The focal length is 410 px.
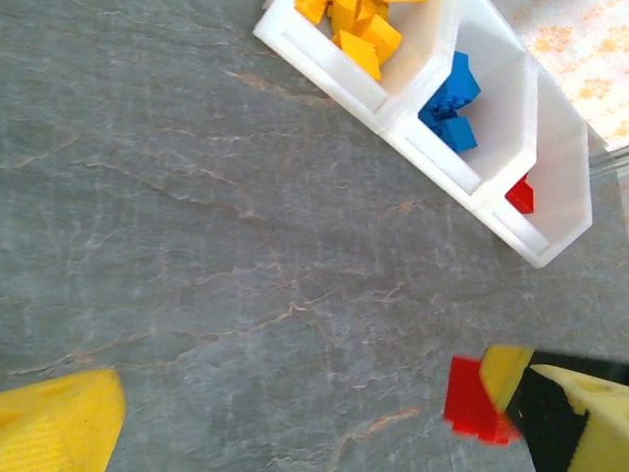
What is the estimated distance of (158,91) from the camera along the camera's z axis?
24.6 centimetres

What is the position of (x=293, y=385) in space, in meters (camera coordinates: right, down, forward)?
(-0.013, 0.094, 0.253)

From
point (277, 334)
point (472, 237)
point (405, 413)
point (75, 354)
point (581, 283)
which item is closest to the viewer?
point (75, 354)

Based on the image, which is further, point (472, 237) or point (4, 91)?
point (472, 237)

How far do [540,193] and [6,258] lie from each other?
488 mm

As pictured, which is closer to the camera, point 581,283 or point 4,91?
point 4,91

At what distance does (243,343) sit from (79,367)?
0.281 ft

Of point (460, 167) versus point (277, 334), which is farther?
point (460, 167)

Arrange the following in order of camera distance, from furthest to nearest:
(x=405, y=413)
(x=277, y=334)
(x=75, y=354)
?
(x=405, y=413)
(x=277, y=334)
(x=75, y=354)

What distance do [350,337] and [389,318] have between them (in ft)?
0.141

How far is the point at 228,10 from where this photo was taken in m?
0.294

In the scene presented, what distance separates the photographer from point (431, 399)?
0.323 metres

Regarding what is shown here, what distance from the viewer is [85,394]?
81 millimetres

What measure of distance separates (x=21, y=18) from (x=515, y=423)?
0.322 metres

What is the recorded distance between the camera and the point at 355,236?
31.6 cm

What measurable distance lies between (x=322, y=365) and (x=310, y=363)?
10mm

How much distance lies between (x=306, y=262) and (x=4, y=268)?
0.168m

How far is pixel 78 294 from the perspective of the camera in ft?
0.644

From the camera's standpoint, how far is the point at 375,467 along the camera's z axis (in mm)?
274

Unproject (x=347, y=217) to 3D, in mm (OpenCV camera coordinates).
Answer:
(26, -14, 315)

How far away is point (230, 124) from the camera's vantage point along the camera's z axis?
0.893 feet

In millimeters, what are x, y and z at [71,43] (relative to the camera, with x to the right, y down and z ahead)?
(-135, -107, 223)

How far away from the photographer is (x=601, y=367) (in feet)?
0.564
